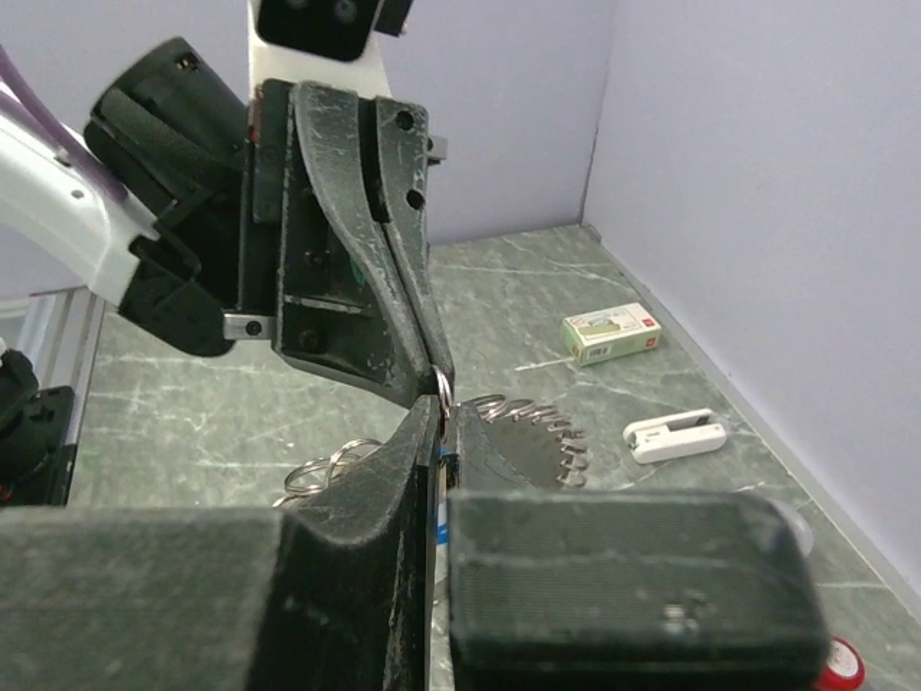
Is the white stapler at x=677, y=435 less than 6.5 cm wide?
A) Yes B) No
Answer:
A
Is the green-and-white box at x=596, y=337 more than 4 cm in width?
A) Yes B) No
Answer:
A
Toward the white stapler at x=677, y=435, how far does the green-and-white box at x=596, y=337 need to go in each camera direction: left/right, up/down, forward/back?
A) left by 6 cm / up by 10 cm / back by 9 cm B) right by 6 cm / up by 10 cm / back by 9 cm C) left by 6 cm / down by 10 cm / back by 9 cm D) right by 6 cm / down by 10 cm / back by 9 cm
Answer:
D
